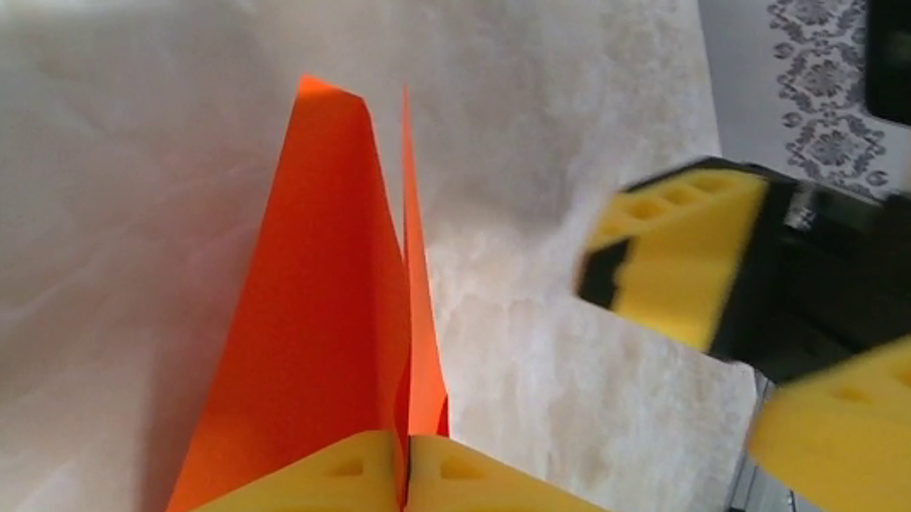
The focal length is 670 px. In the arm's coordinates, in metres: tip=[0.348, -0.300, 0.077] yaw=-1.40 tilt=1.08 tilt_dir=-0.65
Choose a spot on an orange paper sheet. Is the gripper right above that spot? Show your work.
Orange paper sheet: pixel (281, 392)
Going straight down, the gripper lands at: (150, 436)
Error right in the image ≈ 0.020 m
Error up in the image ≈ 0.009 m
Image right, in the arm's axes = (cos(yaw), sin(yaw)) = (cos(-1.40), sin(-1.40)) = (0.170, -0.985)
Image up, in the arm's axes = (-sin(yaw), cos(yaw)) = (0.985, 0.170)
Move = error right × image right + error up × image up = 0.020 × (0.170, -0.985) + 0.009 × (0.985, 0.170) = (0.012, -0.018) m
Target = tip + move = (0.348, -0.300) + (0.012, -0.018) = (0.360, -0.318) m
Distance to move = √(0.012² + (-0.018)²) = 0.022 m
Lined up (within 0.02 m)? 0.022 ≥ 0.02, so no
